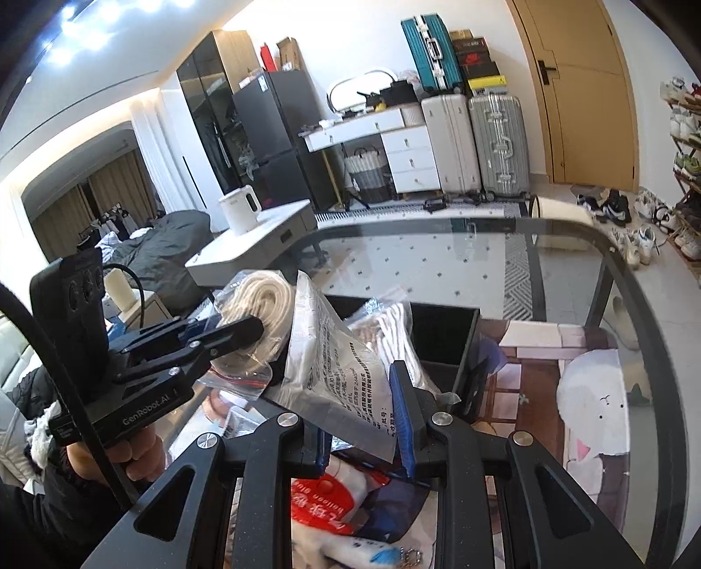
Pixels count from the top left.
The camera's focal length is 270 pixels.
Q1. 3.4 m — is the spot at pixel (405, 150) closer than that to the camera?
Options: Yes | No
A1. Yes

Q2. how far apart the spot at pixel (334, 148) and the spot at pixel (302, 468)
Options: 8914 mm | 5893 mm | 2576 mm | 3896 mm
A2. 2576 mm

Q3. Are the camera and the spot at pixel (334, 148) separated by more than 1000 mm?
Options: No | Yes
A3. Yes

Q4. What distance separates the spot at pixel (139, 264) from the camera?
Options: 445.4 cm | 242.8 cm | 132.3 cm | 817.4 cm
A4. 132.3 cm

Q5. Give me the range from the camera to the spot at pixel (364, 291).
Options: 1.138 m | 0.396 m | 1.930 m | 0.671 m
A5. 0.396 m

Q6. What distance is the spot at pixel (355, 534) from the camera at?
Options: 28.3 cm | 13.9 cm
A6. 13.9 cm

